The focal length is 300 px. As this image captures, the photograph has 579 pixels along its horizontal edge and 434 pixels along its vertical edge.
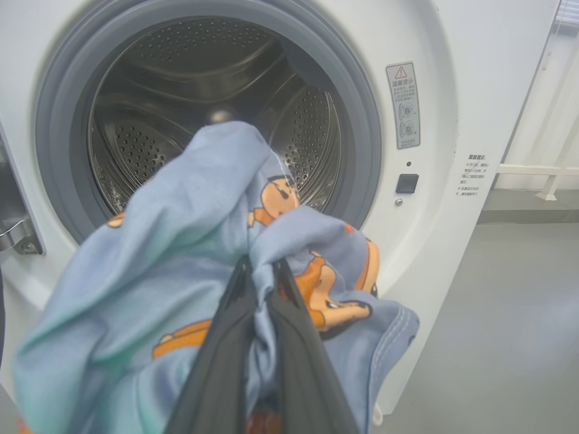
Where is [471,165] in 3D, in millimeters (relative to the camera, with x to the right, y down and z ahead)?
(187, -53, 314)

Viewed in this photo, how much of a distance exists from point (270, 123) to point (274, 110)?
0.026 m

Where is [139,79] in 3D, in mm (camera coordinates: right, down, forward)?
(-265, -243, 498)

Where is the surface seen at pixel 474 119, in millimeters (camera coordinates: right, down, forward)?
(177, -93, 290)

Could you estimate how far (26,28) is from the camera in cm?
19.6

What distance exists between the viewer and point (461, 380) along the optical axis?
0.633m

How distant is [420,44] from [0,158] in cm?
37.7

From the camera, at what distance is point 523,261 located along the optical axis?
1.066 meters

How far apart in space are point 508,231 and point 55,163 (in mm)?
1514

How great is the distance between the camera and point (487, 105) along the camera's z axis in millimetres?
286

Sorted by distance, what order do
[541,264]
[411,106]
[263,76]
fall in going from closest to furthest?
[411,106] → [263,76] → [541,264]

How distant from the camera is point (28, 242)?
272 millimetres

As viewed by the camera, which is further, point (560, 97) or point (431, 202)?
point (560, 97)

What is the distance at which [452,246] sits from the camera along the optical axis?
0.363 meters

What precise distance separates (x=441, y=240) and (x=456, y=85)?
0.556 ft

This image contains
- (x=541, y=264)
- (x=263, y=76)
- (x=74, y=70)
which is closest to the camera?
(x=74, y=70)

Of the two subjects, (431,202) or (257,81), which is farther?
(257,81)

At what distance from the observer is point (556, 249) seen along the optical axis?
116.2 centimetres

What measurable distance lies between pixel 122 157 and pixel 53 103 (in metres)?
0.380

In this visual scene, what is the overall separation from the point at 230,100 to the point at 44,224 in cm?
35.9

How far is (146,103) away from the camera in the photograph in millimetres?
527

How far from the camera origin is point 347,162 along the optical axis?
1.069 feet
